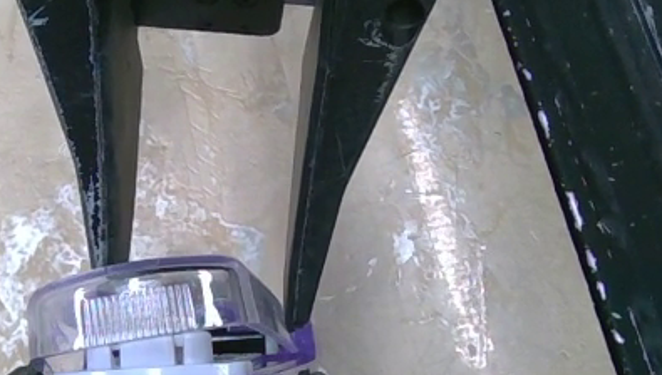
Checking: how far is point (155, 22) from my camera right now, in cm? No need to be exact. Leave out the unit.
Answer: 20
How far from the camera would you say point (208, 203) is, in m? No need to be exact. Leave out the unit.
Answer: 0.33
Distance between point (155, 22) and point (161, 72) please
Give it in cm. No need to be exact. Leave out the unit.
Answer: 16
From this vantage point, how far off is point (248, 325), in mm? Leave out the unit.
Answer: 119
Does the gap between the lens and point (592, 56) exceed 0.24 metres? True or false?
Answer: true
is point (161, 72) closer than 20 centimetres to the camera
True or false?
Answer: false
